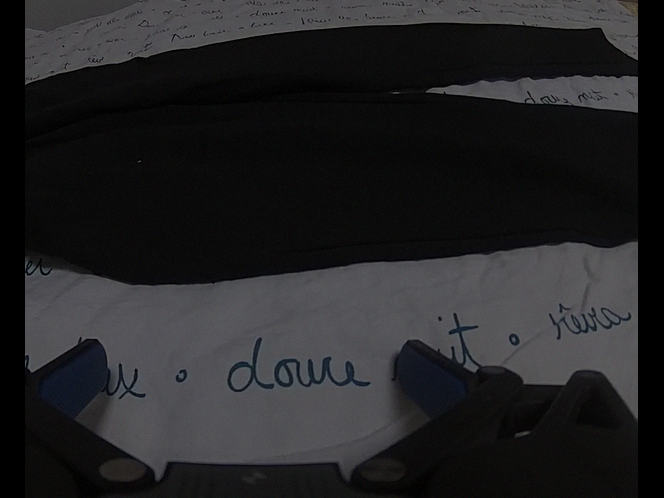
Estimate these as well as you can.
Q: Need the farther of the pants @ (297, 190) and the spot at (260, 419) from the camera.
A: The pants @ (297, 190).
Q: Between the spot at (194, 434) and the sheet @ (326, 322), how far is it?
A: 2.4 inches.
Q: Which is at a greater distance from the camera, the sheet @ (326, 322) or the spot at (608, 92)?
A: The spot at (608, 92).
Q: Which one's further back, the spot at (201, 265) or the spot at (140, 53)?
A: The spot at (140, 53).
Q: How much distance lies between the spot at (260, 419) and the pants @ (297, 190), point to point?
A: 4.1 inches.
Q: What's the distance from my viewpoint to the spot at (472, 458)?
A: 2.4 inches.
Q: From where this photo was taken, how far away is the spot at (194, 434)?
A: 5.0 inches.
